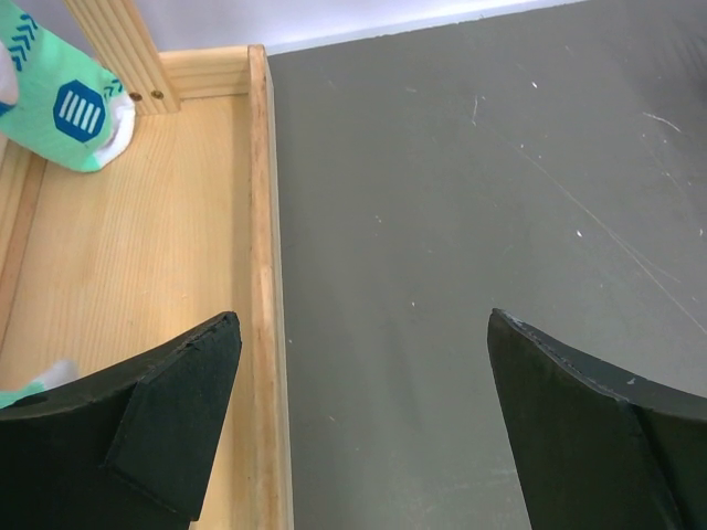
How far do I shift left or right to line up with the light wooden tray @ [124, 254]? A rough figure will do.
208 millimetres to the left.

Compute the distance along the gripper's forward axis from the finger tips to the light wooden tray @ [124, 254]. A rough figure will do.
166 millimetres.

